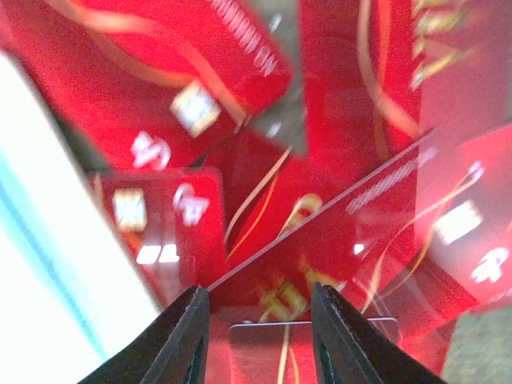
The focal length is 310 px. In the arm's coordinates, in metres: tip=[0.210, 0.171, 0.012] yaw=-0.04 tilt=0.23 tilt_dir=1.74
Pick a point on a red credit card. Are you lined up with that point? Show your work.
Red credit card: at (166, 216)
Where the gripper would land: (259, 302)
Offset right in the picture: about -0.027 m
Offset up in the picture: about 0.027 m
Picture right, in the arm's axes = (cos(yaw), sin(yaw)) = (cos(-0.04), sin(-0.04)) = (0.999, -0.040)
Picture up, in the arm's axes = (-sin(yaw), cos(yaw)) = (0.040, 0.999)
Move = offset right * picture right + offset up * picture up = -0.027 * (0.999, -0.040) + 0.027 * (0.040, 0.999) = (-0.026, 0.028) m
New position = tip + move = (0.210, 0.171) + (-0.026, 0.028) = (0.184, 0.199) m
Distance to move = sqrt((-0.026)^2 + 0.028^2) = 0.038 m
Lined up (within 0.02 m)? 0.038 >= 0.02, so no
